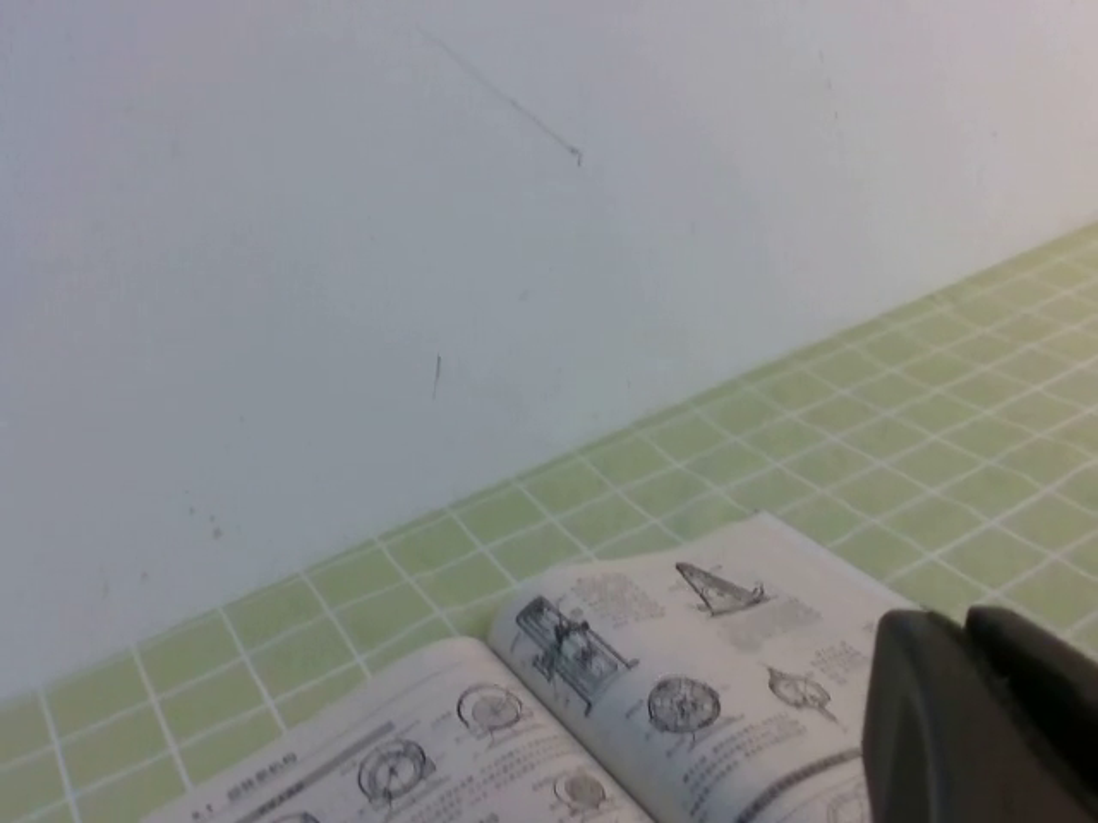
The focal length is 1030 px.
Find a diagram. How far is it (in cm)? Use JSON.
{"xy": [573, 652], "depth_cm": 49.6}
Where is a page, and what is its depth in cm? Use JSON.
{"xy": [704, 664], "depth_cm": 48.2}
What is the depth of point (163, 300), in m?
0.520
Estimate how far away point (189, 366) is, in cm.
54.2
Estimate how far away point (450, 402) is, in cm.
64.2
